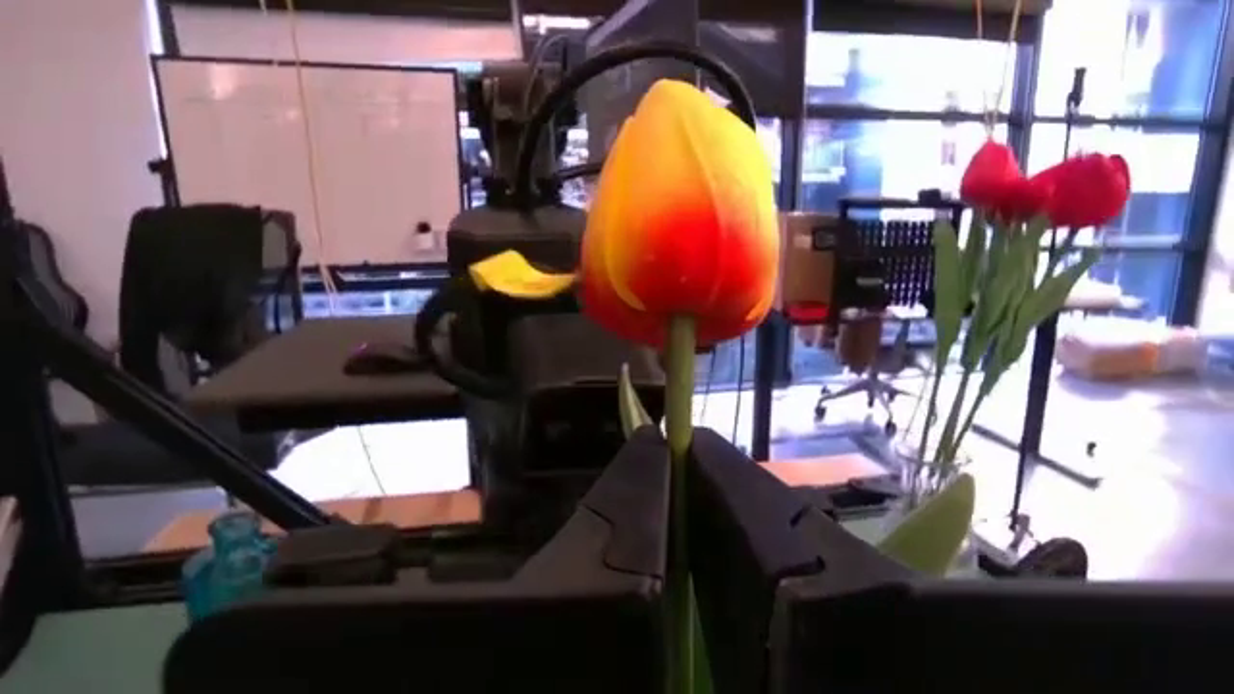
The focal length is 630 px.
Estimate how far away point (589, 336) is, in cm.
21.1
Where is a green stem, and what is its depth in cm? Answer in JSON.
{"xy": [679, 394], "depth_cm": 9.9}
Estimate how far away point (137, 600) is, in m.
0.459
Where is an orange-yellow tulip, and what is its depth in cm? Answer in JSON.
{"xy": [683, 232], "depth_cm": 9.5}
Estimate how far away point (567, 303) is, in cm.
24.7
